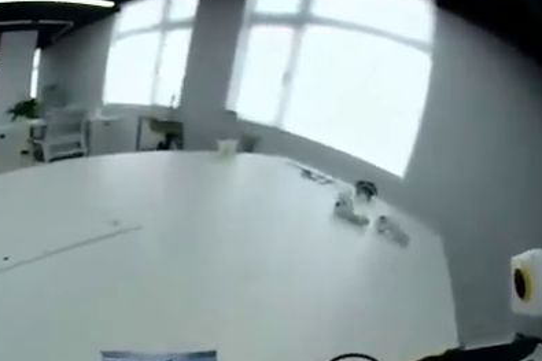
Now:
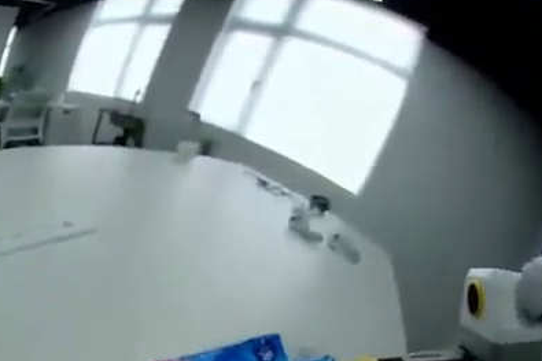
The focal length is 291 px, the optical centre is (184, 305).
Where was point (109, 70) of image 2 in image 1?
[140, 80]
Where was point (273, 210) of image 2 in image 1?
[317, 197]
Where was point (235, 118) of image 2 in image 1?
[271, 113]
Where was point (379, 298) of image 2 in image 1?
[428, 277]
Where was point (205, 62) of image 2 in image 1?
[232, 61]
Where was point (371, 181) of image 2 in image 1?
[414, 163]
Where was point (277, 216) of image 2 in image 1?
[322, 203]
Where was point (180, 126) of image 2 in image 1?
[218, 126]
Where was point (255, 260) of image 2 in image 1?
[300, 244]
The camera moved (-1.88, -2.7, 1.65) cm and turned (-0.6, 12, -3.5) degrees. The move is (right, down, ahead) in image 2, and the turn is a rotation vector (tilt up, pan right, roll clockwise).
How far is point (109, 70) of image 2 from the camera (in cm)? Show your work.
Same point in image 1: (140, 80)
Lens distortion: too large to triangulate
Estimated depth ≈ 264.1 cm
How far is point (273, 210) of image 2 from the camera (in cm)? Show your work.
Same point in image 1: (317, 197)
Lens distortion: too large to triangulate
Estimated depth ≈ 95.7 cm
